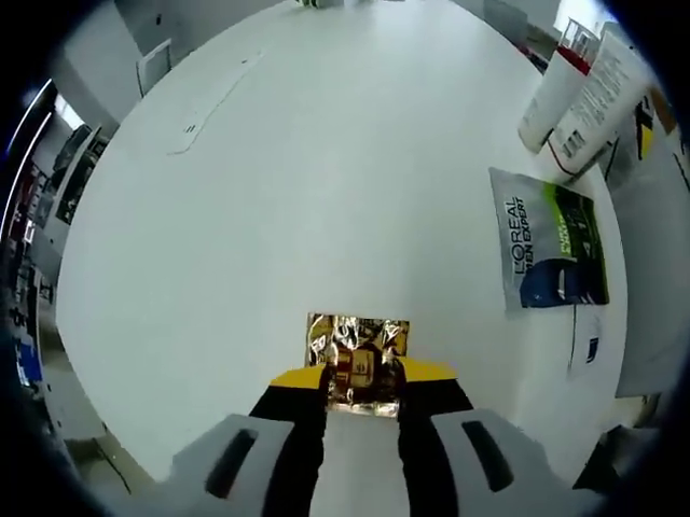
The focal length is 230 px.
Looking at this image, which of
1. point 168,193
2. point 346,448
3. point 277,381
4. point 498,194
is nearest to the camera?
point 277,381

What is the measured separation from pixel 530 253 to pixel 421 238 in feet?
0.302

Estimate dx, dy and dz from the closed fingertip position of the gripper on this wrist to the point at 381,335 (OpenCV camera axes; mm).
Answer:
(21, -4, 7)

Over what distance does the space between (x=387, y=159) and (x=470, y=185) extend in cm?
7.0

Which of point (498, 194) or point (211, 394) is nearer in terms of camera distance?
point (211, 394)

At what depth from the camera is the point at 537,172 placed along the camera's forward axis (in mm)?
156

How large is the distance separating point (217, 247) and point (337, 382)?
0.440 ft

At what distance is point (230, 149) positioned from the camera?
191mm

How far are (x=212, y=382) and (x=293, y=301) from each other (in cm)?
9.4

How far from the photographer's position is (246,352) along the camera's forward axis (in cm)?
13.4

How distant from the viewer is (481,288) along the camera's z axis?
5.26 inches

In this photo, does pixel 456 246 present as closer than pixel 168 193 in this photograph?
Yes

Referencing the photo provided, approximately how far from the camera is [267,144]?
185mm

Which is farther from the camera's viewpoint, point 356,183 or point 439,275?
point 356,183

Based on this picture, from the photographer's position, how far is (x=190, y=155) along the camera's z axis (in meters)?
0.199

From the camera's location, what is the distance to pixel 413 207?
154 millimetres

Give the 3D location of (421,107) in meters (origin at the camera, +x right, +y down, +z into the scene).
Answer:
(0.072, -0.153, 0.186)

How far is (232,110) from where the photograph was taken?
8.49 inches

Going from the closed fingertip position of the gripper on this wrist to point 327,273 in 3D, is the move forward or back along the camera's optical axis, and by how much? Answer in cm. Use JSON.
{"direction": "forward", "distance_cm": 2.2}

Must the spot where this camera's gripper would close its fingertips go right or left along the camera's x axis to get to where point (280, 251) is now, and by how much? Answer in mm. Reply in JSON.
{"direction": "left", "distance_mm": 45}

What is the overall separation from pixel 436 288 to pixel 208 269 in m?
0.167

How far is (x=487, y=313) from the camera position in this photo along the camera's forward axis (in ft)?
0.421

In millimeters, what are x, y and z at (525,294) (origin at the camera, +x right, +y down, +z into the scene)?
(126, 27, 127)

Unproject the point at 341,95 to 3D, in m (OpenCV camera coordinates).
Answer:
(-0.010, -0.175, 0.200)

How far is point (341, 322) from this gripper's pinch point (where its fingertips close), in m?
0.016

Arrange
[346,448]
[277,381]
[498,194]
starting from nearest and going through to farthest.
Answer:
[277,381] < [346,448] < [498,194]
